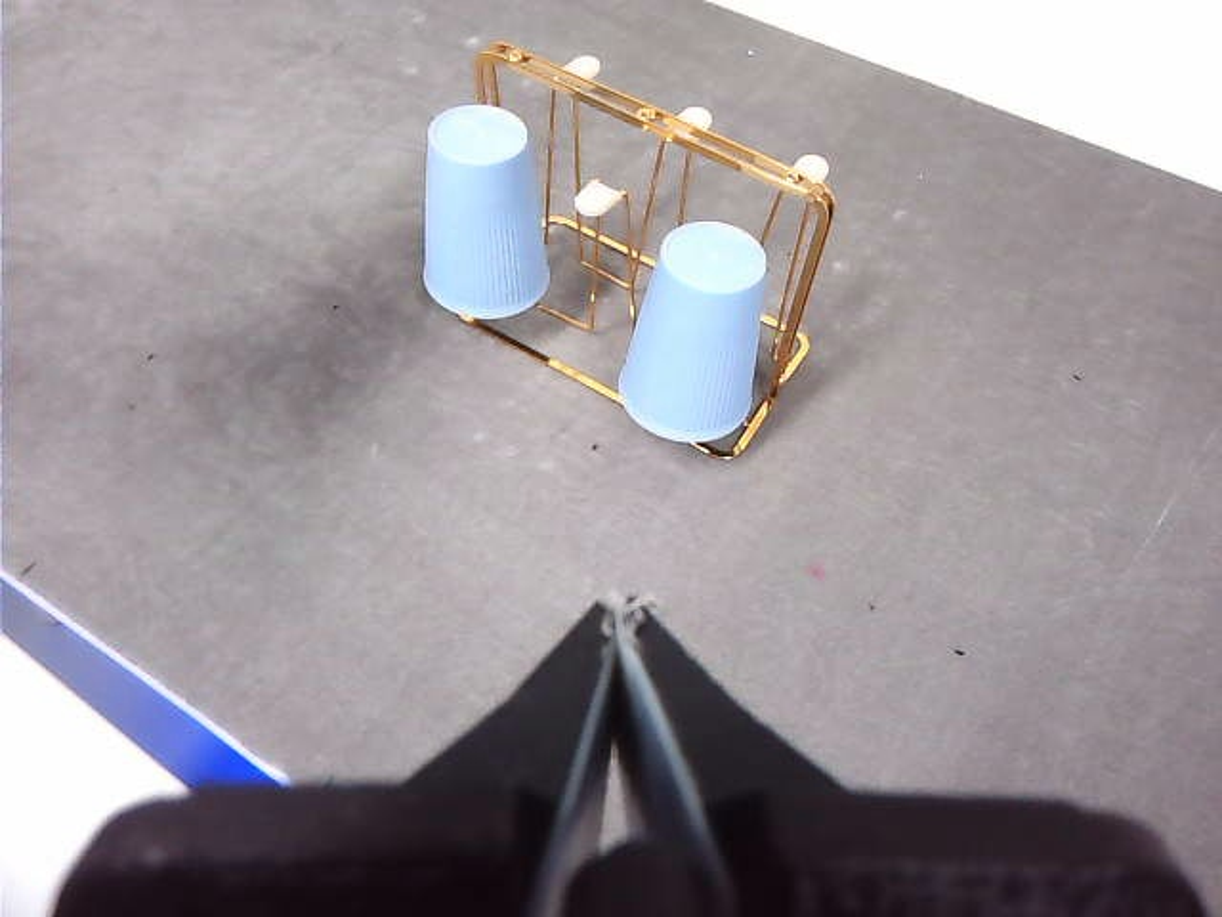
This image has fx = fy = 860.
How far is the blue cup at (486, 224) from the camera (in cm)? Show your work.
True span ≈ 11.7 cm
Edges: (486, 106), (486, 318)
Span in the image = 318 - 106 = 212 px
Distance from the camera = focal length · true span / span in the image = 860 · 11.7 / 212 = 47.5 cm
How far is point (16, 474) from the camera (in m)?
0.510
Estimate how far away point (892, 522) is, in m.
0.532
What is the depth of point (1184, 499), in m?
0.554
